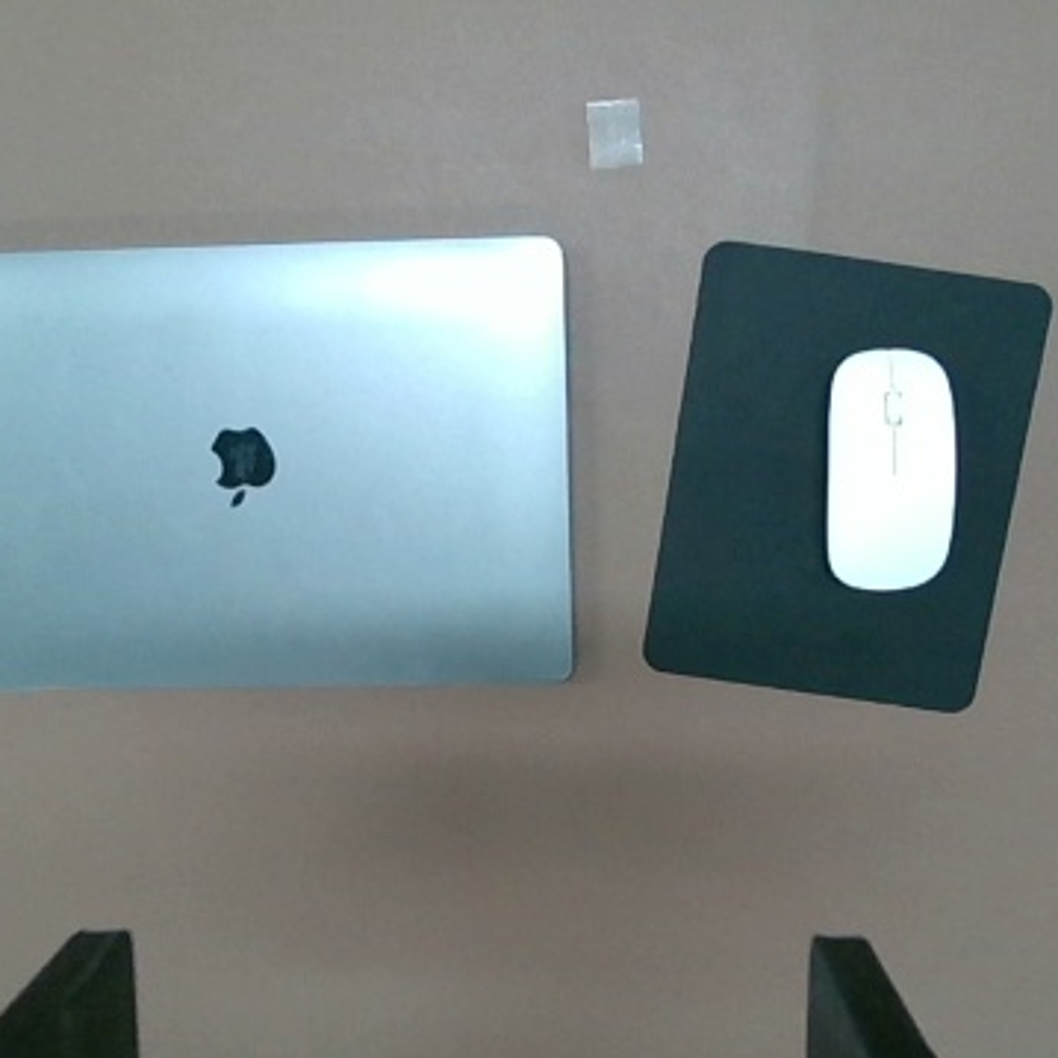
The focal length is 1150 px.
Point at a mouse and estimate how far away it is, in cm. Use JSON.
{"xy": [894, 402], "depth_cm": 51.5}
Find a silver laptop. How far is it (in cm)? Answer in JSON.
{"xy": [263, 461], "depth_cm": 54.0}
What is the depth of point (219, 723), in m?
0.571
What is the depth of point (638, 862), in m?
0.573
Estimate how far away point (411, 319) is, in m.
0.529
